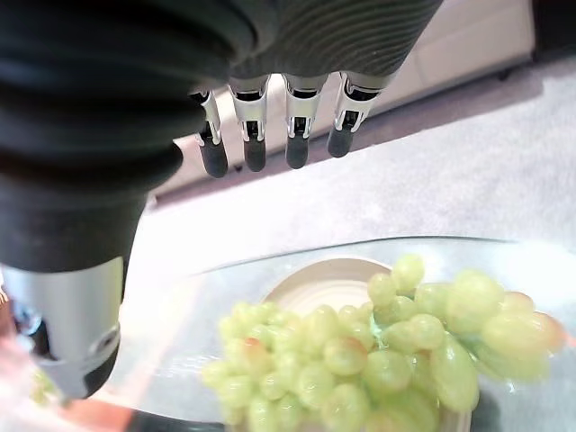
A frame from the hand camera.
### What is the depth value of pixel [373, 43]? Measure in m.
Close to 0.072 m.

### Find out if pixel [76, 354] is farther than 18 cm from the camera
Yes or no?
no

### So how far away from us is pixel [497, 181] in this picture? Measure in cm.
I'd say 76.8 cm.

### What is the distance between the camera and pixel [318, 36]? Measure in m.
It's roughly 0.067 m from the lens.

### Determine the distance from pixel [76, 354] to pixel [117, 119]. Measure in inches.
Looks like 2.7 in.

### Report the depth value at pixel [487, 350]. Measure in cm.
Pixel [487, 350] sits about 15.6 cm away.

